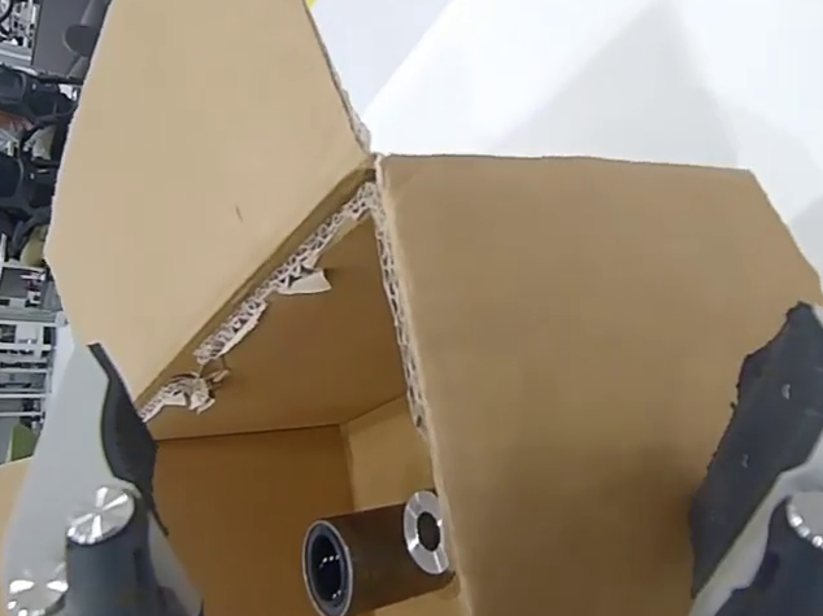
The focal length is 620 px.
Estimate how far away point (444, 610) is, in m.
0.35
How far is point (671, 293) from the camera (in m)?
0.16
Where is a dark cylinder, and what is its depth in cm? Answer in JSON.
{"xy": [375, 558], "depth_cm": 31.2}
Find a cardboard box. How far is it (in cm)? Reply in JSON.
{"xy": [329, 330], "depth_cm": 24.2}
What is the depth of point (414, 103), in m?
0.41
